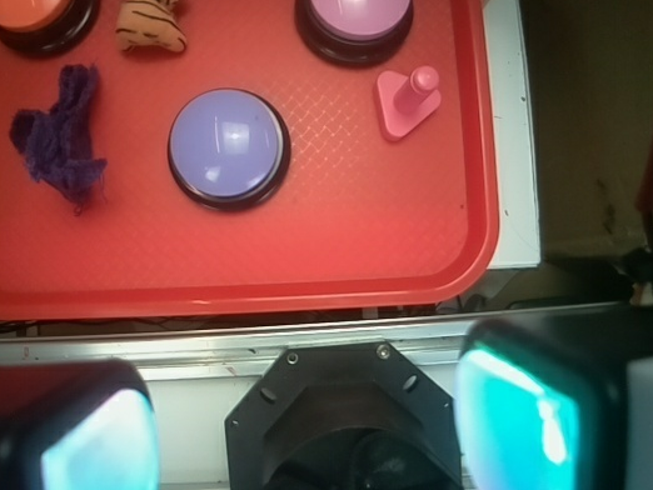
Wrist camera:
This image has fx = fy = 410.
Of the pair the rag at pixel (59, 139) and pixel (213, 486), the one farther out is pixel (213, 486).
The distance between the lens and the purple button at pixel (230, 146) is 27 cm.
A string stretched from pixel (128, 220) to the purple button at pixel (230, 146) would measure 10 cm.
